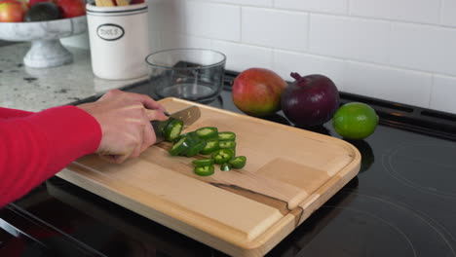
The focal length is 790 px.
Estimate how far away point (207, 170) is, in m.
1.000
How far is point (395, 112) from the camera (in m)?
1.194
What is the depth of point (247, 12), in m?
1.348
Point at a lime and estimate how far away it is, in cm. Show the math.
Location: (355, 121)
Opposite edges: (332, 122), (377, 119)
Size in pixels = √((377 - 332)² + (122 - 119)²) = 45 px
Real size ≈ 6.3 cm
Depth = focal length × real size / size in pixels = 790 × 6.3 / 45 = 110.6 cm
